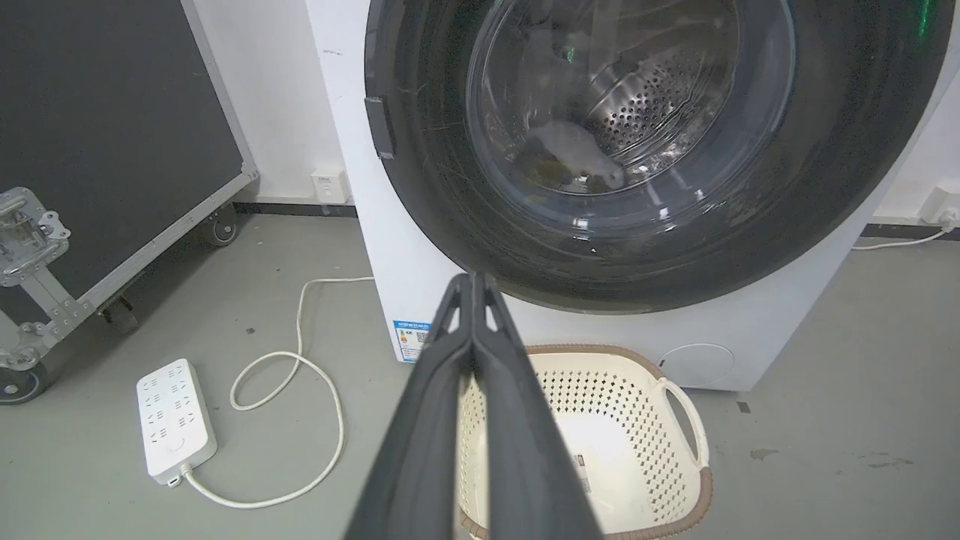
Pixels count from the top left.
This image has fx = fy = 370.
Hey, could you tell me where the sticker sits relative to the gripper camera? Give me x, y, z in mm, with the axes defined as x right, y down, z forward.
-112, 118, 615
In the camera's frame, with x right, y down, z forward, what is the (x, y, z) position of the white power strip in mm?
-519, 274, 607
